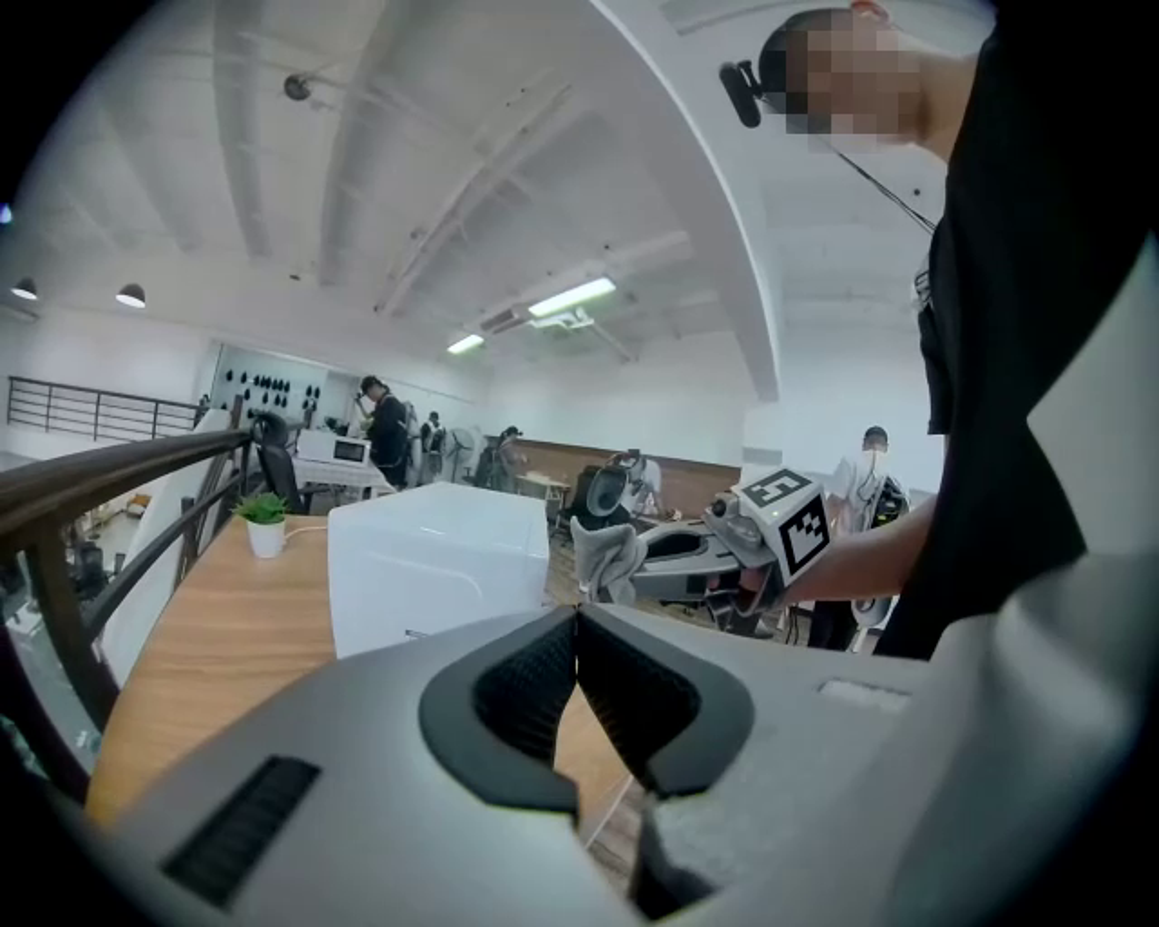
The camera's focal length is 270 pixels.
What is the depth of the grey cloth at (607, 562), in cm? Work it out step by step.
True span ≈ 5.2 cm
Edge pixels: (575, 558), (640, 566)
Span in pixels = √((640 - 575)² + (566 - 558)²) = 65 px
Distance from the camera = focal length · true span / span in pixels = 270 · 5.2 / 65 = 21.6 cm
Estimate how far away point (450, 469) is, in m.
5.569
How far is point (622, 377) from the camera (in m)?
3.873
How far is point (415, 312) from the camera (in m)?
4.453
